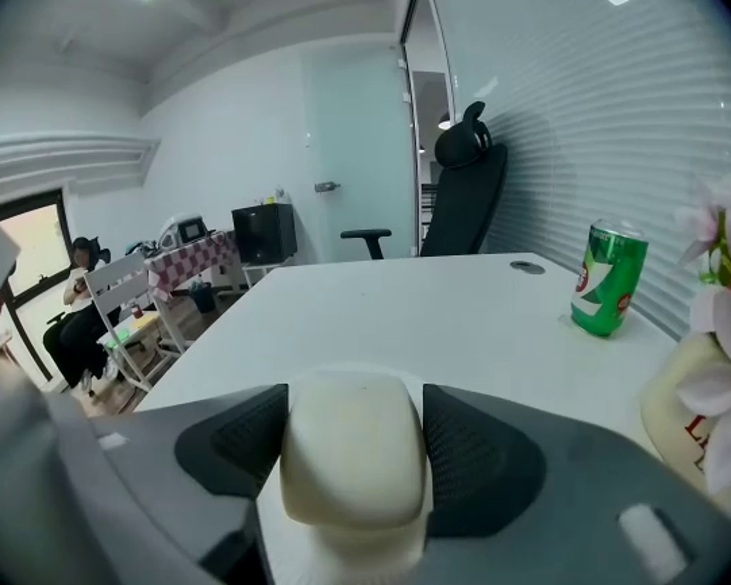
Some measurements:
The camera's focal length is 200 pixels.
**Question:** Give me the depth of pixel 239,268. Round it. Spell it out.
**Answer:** seven feet

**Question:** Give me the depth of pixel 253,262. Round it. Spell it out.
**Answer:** six feet

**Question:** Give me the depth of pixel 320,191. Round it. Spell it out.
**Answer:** six feet

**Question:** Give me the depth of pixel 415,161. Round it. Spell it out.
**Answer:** five feet

